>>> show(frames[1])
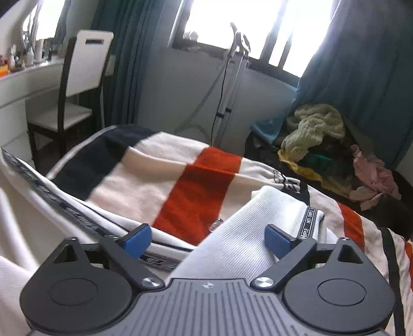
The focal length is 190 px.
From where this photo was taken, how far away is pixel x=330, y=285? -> 5.1 cm
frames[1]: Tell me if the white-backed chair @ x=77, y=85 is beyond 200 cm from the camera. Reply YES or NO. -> NO
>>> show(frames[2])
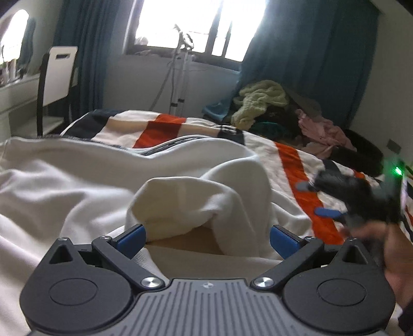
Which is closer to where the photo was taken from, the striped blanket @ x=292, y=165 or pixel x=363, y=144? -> the striped blanket @ x=292, y=165
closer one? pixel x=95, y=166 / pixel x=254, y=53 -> pixel x=95, y=166
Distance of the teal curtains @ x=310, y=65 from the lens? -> 136.3 cm
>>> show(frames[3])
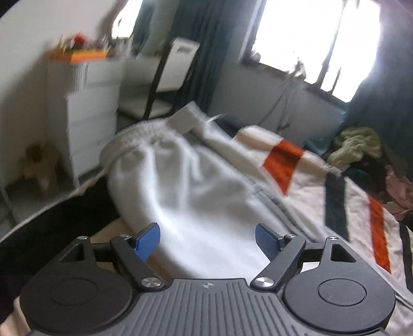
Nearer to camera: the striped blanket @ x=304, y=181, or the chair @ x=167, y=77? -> the striped blanket
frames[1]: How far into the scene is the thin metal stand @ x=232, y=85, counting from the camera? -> 124.2 cm
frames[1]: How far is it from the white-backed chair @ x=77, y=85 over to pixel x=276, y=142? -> 124.1 cm
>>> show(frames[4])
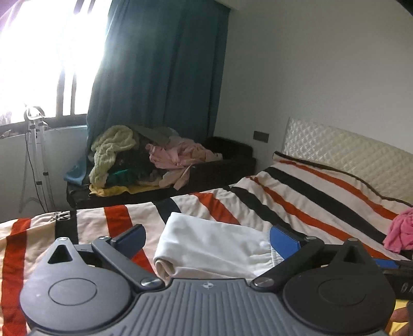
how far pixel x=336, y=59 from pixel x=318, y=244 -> 161.0 cm
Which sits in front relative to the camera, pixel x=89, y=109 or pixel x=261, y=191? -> pixel x=261, y=191
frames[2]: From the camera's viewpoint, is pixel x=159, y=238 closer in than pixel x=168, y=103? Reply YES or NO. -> YES
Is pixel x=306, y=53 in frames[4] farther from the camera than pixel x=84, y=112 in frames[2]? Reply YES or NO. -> NO
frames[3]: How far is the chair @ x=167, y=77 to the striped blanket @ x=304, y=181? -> 103.2 cm
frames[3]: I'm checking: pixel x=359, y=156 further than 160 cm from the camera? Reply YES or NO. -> NO
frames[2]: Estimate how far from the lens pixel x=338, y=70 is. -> 137.3 cm
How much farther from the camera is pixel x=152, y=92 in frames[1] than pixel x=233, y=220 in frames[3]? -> 114.9 cm
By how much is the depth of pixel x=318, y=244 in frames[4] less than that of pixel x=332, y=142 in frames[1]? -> 92.9 cm
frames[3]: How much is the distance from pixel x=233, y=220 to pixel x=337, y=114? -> 164.2 cm
